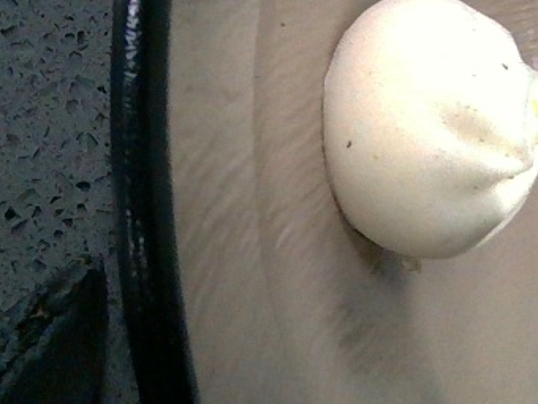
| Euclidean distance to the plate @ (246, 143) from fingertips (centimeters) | 3.1 |
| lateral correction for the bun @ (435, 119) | right |
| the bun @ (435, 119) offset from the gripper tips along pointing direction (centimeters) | 2.3 |
